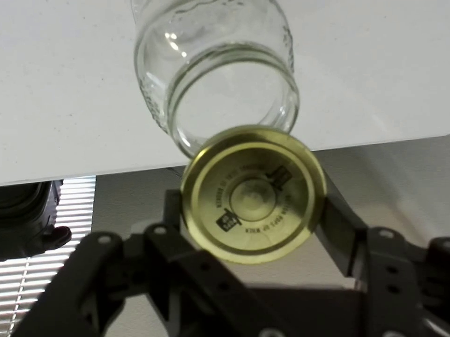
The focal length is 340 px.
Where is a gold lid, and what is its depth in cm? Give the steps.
Pixel: (253, 180)
Edge pixels: (183, 176), (320, 213)
Size in the image = √((320 - 183)² + (213 - 176)²) = 142 px
Physical size ≈ 6.4 cm
Distance = focal length · physical size / size in the image = 340 · 6.4 / 142 = 15.3 cm
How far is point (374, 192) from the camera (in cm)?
92.5
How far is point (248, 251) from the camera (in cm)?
15.7
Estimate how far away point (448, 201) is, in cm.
73.7
